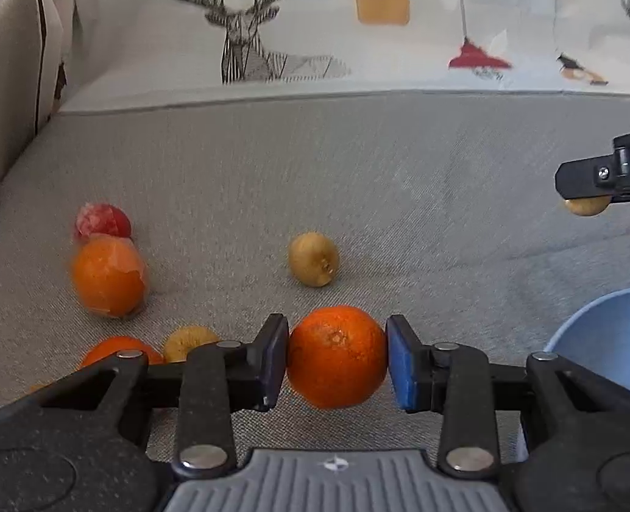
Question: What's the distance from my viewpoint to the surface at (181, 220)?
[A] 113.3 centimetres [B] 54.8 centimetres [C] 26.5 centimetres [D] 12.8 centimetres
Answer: C

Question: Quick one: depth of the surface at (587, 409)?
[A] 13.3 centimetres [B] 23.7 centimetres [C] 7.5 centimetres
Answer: C

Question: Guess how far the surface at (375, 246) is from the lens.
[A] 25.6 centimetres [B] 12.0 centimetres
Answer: A

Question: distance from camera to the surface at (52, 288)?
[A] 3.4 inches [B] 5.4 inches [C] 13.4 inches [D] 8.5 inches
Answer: D

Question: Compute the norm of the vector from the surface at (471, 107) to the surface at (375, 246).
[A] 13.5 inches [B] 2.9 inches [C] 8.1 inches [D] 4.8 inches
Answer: C

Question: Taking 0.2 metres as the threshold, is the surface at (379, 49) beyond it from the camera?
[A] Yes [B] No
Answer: A

